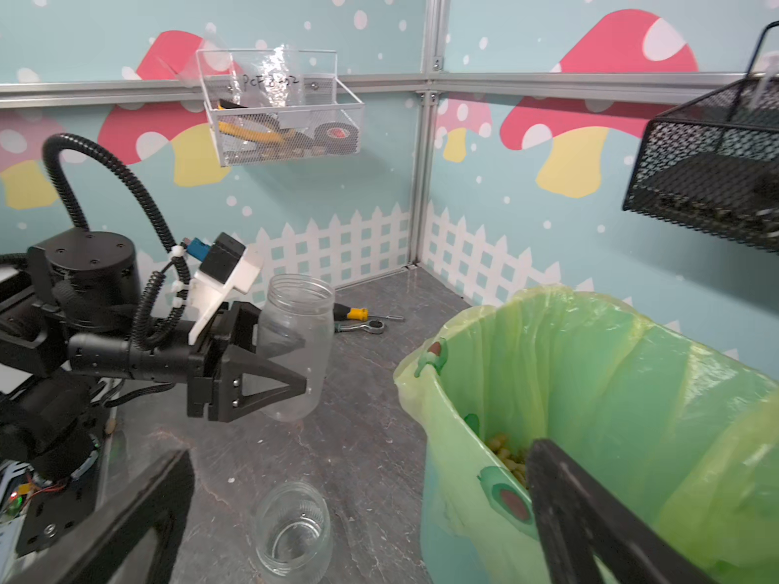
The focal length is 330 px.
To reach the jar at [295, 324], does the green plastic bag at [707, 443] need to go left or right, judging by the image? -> left
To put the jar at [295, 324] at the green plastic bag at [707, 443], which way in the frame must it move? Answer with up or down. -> down
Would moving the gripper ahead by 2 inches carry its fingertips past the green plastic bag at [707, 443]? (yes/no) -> no
